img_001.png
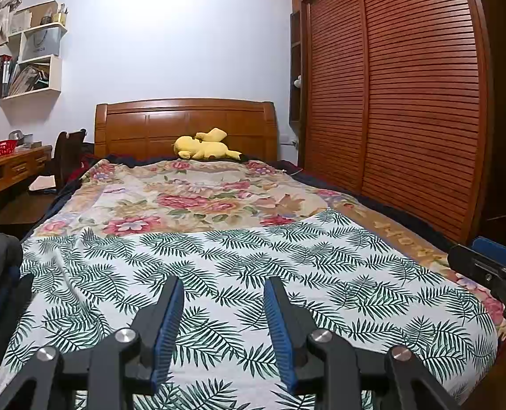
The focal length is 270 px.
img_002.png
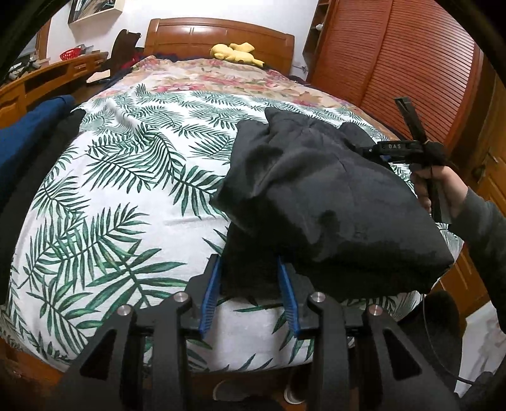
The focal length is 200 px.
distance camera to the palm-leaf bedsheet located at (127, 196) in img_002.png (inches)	6.6
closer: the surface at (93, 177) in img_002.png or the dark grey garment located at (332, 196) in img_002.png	dark grey garment located at (332, 196) in img_002.png
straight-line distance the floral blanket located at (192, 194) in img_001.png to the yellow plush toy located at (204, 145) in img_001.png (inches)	27.7
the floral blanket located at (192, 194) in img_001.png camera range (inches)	52.0
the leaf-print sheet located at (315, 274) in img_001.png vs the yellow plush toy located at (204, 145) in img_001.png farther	yellow plush toy
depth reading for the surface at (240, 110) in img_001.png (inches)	83.7
